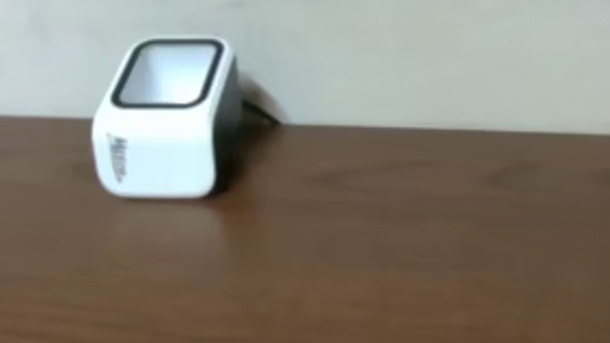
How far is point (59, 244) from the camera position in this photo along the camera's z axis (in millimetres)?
492

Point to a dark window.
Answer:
[169, 74]

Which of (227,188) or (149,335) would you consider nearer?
(149,335)

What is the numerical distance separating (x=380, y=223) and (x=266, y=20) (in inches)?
8.83

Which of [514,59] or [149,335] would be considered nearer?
[149,335]

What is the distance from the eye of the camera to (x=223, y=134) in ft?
1.757

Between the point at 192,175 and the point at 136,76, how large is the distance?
9.6cm

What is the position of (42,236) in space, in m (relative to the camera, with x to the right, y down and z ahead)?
(-0.176, 0.045, 0.504)

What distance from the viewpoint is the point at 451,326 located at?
36.6 centimetres

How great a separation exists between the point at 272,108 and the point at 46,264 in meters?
0.247

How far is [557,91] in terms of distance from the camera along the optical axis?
56.2 centimetres

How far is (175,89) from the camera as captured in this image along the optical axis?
549mm

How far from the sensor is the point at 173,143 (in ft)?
1.658

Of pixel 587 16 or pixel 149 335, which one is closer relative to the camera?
pixel 149 335

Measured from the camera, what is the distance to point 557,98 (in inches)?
22.25

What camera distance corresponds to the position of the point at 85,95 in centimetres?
68.8

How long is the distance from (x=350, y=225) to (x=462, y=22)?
0.665 ft

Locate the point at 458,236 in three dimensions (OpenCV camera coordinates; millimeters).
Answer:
(100, 42, 446)
